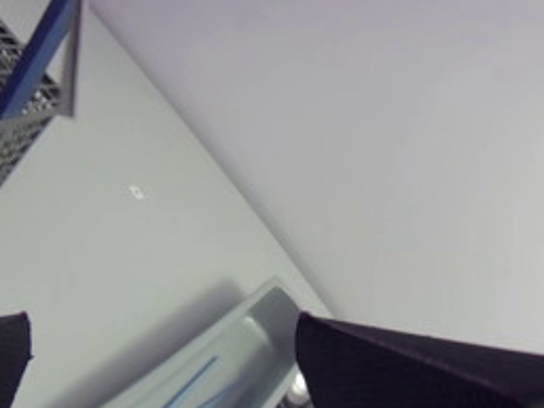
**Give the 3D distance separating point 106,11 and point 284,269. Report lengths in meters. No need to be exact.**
around 0.59 meters

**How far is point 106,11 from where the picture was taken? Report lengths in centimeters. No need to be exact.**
around 85 centimeters

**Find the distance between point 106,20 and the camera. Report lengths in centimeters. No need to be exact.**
around 85 centimeters

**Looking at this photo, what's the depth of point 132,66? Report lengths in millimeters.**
around 799 millimeters

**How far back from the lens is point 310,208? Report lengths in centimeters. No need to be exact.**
around 78 centimeters

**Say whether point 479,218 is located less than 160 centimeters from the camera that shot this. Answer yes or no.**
yes

